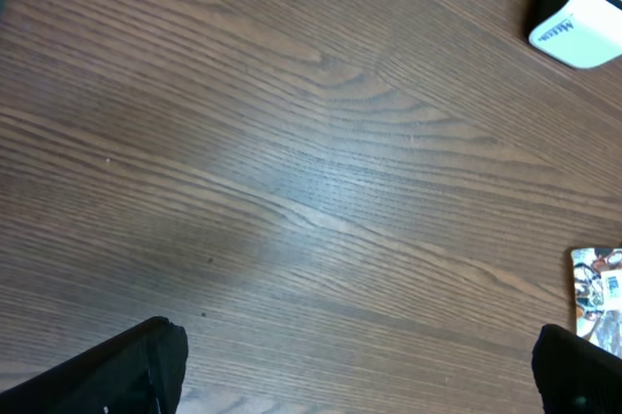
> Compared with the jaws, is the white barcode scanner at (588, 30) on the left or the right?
Right
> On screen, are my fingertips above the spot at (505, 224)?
No
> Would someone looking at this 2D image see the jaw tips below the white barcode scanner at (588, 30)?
Yes
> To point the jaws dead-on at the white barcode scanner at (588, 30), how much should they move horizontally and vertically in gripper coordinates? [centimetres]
Right 20.7 cm / up 6.9 cm
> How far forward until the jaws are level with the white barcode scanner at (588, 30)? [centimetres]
29.6 cm
